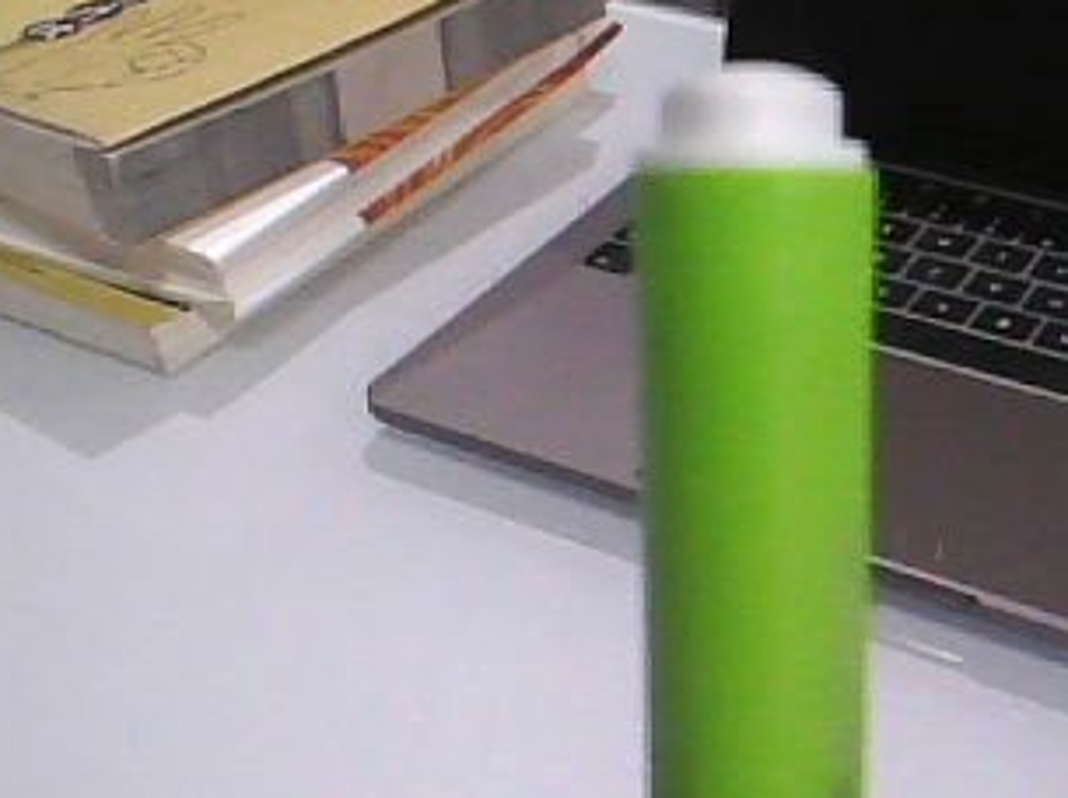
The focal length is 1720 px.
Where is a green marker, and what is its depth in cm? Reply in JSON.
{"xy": [758, 204], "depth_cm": 9.4}
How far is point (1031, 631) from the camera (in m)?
0.40
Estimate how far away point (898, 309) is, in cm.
50.0
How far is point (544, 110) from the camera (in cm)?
61.2
